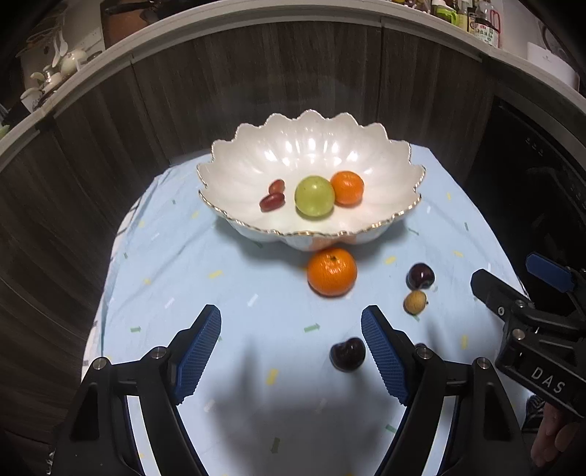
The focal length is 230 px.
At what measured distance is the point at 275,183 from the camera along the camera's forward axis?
29.4cm

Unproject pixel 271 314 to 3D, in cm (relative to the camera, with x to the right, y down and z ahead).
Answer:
(-1.8, 6.2, 21.0)

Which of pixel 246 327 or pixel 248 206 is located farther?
pixel 248 206

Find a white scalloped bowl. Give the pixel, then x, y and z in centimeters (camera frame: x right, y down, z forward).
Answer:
(256, 172), at (-5.2, -11.9, 33.3)

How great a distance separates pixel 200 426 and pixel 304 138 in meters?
0.417

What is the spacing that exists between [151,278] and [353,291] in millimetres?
234

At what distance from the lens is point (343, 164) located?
34.1cm

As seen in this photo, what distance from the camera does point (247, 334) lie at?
0.198m

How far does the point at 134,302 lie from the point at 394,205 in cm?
33.4

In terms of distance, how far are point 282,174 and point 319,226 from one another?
0.416 feet

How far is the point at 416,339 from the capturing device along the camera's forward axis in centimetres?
17.8

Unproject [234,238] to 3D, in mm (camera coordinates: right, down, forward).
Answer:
(-68, -13, 268)

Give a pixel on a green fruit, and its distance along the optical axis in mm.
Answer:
(314,196), 248 mm

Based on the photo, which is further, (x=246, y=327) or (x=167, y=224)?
(x=167, y=224)

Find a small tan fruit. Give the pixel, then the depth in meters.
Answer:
(415, 301), 0.185 meters

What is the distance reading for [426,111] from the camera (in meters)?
0.470

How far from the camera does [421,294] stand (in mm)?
187

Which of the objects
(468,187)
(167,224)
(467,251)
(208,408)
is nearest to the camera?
(208,408)

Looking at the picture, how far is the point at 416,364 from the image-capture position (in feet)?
0.218

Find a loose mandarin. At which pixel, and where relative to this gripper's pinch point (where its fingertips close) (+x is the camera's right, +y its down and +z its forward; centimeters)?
(332, 271), offset (3.7, -1.5, 6.8)

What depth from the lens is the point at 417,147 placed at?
366 mm
